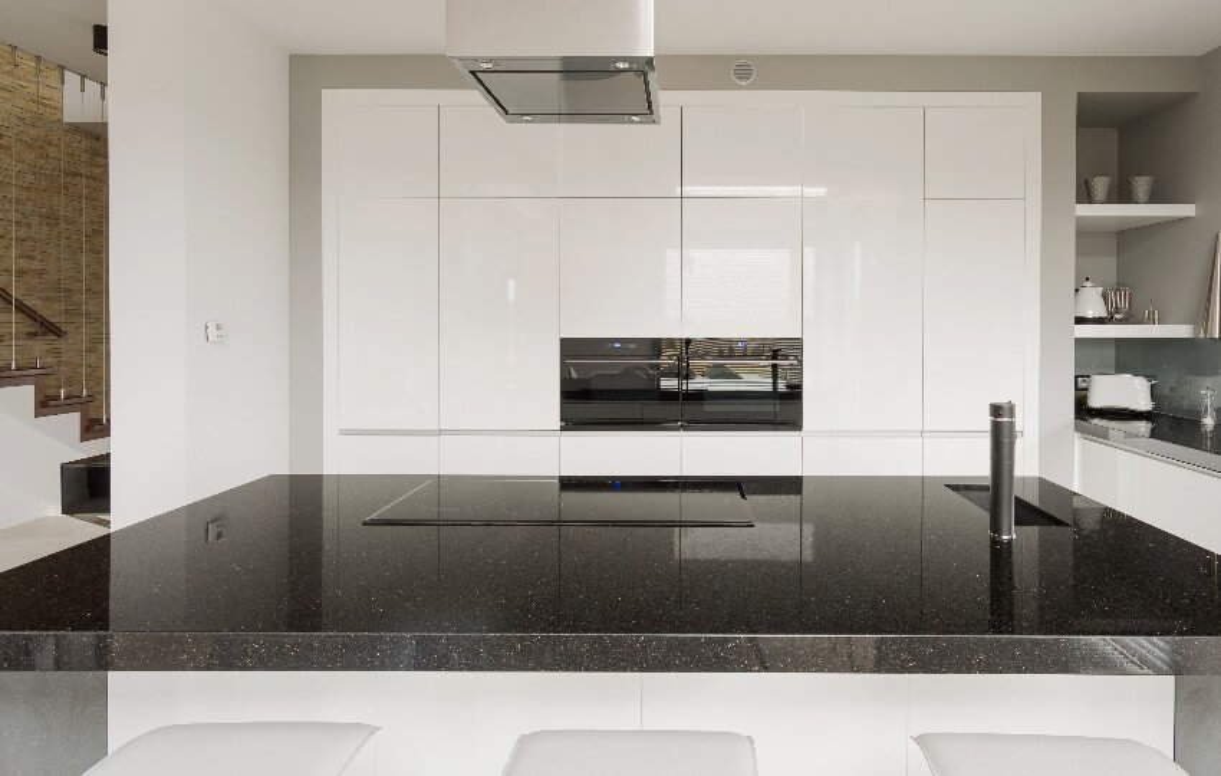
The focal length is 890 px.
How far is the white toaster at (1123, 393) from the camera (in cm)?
391.4
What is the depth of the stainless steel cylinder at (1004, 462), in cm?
150.9
